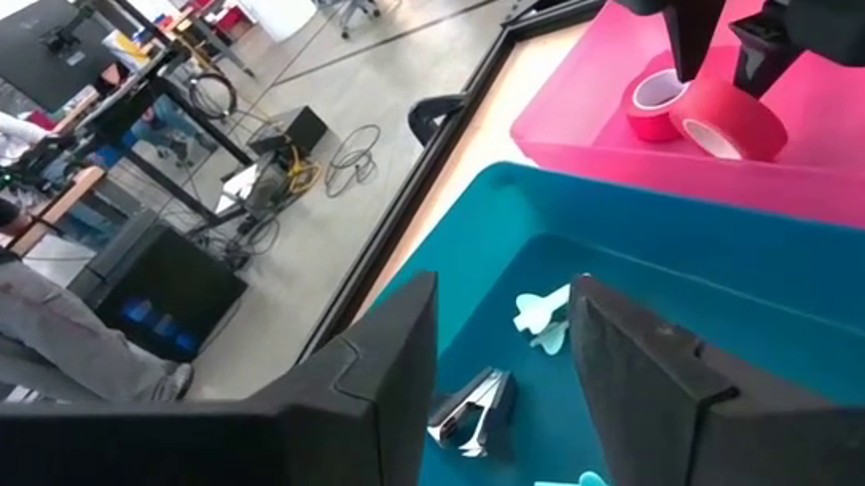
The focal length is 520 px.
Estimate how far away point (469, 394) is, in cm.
30.3
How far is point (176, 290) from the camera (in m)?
2.48
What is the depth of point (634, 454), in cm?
7.6
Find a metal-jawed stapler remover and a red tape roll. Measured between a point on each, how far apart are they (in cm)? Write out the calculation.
Metal-jawed stapler remover: pixel (469, 423), depth: about 29.7 cm
Red tape roll: pixel (724, 120), depth: about 28.4 cm
Gap across the image: about 22.2 cm
Depth gap = 29.7 - 28.4 = 1.3 cm
Straight-line distance = sqrt(gap across the image^2 + depth gap^2) = sqrt(22.2^2 + 1.3^2) = 22.2 cm
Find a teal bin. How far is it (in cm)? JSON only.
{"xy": [811, 295], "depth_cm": 22.9}
